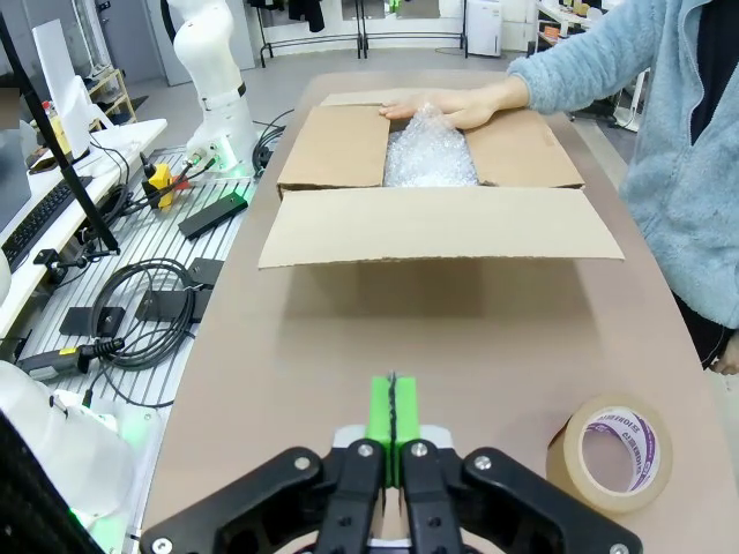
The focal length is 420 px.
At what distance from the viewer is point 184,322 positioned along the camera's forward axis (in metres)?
0.674

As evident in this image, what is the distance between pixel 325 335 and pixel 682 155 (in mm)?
508

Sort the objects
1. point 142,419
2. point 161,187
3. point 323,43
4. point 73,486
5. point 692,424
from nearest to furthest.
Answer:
point 692,424 → point 73,486 → point 142,419 → point 161,187 → point 323,43

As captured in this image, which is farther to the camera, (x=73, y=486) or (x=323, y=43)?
(x=323, y=43)

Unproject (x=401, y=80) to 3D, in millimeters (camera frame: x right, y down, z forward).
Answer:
(96, -484, 892)

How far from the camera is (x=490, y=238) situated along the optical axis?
1.137 ft

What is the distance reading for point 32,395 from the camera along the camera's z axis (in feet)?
1.139

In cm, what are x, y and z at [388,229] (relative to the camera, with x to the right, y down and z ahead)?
(2.6, -5.4, 37.4)

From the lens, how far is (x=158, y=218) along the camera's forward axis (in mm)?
907

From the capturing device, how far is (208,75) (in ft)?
2.498

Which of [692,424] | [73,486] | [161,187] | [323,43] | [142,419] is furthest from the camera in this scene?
[323,43]

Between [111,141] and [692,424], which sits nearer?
[692,424]

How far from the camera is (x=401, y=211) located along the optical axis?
1.292 ft

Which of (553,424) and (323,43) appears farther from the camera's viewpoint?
(323,43)

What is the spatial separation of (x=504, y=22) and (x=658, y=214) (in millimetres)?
3503

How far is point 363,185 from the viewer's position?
444 mm

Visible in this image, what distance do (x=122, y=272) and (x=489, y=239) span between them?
71.5cm

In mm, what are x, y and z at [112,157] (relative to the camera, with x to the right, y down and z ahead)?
(-713, -380, 1031)

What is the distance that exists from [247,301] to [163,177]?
0.573 metres

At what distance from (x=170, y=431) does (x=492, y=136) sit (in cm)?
51.9

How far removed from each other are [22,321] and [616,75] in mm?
1231

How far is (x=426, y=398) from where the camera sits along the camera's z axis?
0.378m

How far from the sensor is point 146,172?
913mm
